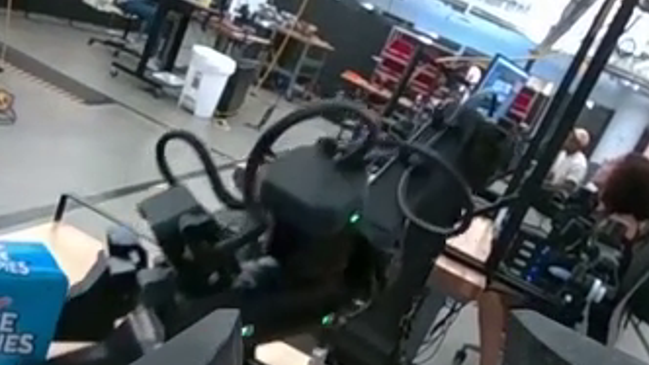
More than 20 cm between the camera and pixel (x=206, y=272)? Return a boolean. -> True
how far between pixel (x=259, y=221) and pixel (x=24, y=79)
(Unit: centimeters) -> 490.9 cm.
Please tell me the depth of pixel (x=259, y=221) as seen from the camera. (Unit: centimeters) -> 38.4 cm.
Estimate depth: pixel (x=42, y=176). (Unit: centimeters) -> 330.7 cm.
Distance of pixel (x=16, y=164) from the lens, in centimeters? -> 330.4 cm.
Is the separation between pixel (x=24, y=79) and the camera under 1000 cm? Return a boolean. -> True
